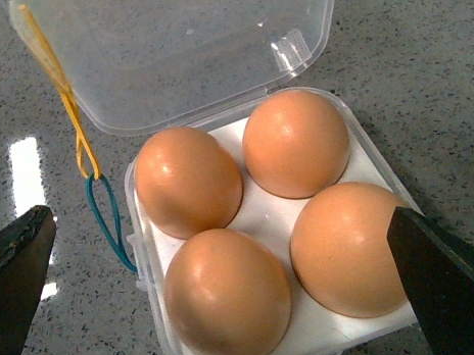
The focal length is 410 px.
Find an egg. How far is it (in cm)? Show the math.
Position in the image: (226, 288)
Edges: (164, 297), (290, 297)
Size in the image = 290 - 164 = 126 px
Physical size ≈ 4.0 cm
Depth = focal length * physical size / size in the image = 410 * 4.0 / 126 = 13.0 cm
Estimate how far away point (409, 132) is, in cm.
19.8
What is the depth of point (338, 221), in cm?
12.6
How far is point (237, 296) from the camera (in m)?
0.12
